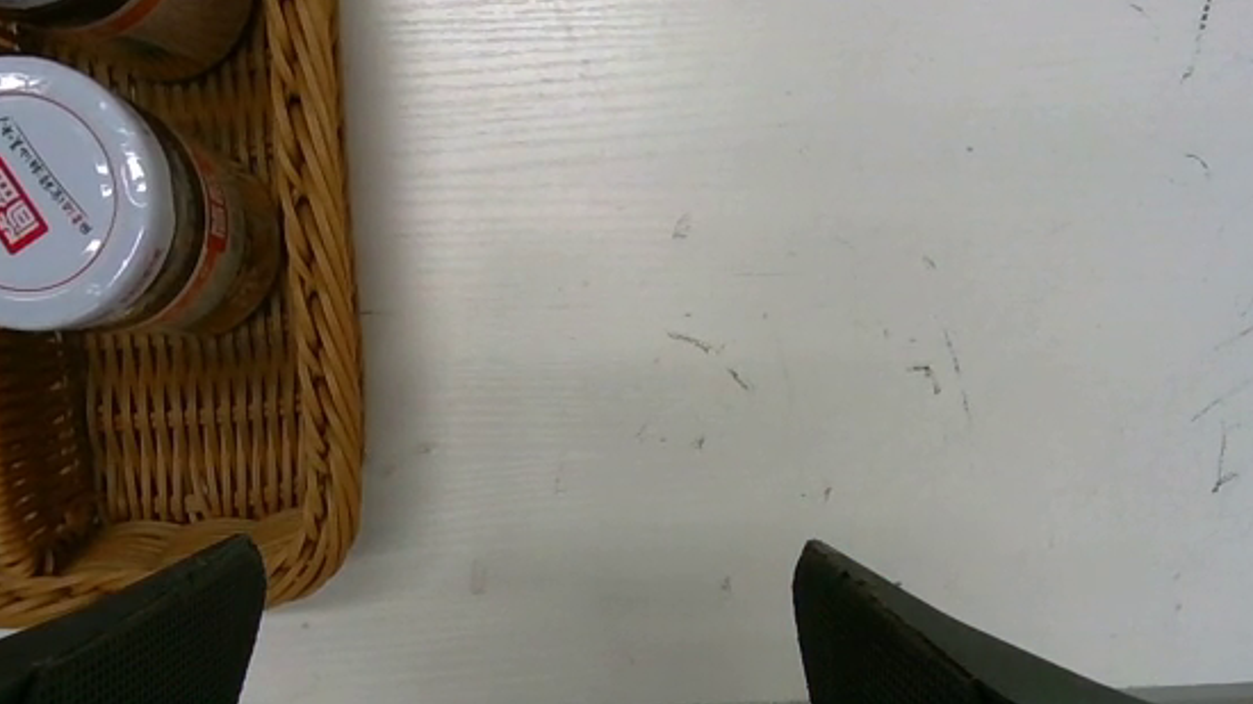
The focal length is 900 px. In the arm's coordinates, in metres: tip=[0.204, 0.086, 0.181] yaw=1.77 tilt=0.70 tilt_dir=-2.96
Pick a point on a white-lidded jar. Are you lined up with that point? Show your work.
White-lidded jar: at (53, 210)
Going straight down, the gripper lands at: (540, 417)
Error right in the image ≈ -0.109 m
Error up in the image ≈ 0.061 m
Image right, in the arm's axes = (cos(yaw), sin(yaw)) = (cos(1.77), sin(1.77)) = (-0.198, 0.980)
Image up, in the arm's axes = (-sin(yaw), cos(yaw)) = (-0.980, -0.198)
Move = error right × image right + error up × image up = -0.109 × (-0.198, 0.980) + 0.061 × (-0.980, -0.198) = (-0.038, -0.119) m
Target = tip + move = (0.204, 0.086) + (-0.038, -0.119) = (0.166, -0.033) m
Length of the move = √((-0.038)² + (-0.119)²) = 0.125 m
Lined up (within 0.02 m)? 0.125 ≥ 0.02, so no
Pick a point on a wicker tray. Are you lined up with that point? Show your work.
Wicker tray: at (19, 472)
Going straight down, the gripper lands at: (540, 417)
Error right in the image ≈ -0.156 m
Error up in the image ≈ -0.010 m
Image right, in the arm's axes = (cos(yaw), sin(yaw)) = (cos(1.77), sin(1.77)) = (-0.198, 0.980)
Image up, in the arm's axes = (-sin(yaw), cos(yaw)) = (-0.980, -0.198)
Move = error right × image right + error up × image up = -0.156 × (-0.198, 0.980) + (-0.010) × (-0.980, -0.198) = (0.041, -0.151) m
Target = tip + move = (0.204, 0.086) + (0.041, -0.151) = (0.245, -0.065) m
Length of the move = √(0.041² + (-0.151)²) = 0.156 m
Lined up (within 0.02 m)? 0.156 ≥ 0.02, so no
